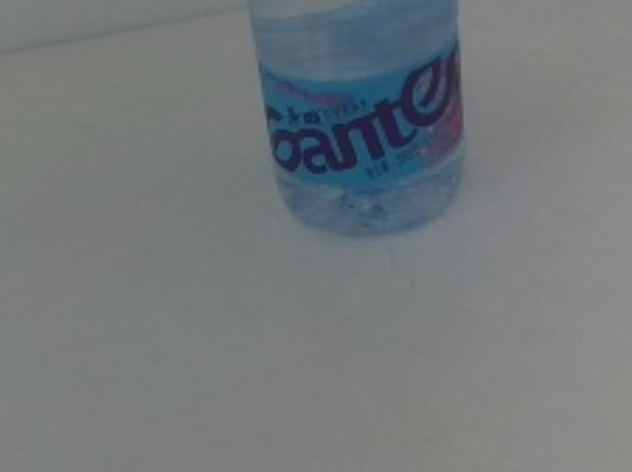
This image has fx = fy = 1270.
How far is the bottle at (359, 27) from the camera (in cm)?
39.0
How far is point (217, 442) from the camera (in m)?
0.363
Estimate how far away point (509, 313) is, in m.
0.387
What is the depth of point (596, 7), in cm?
54.5
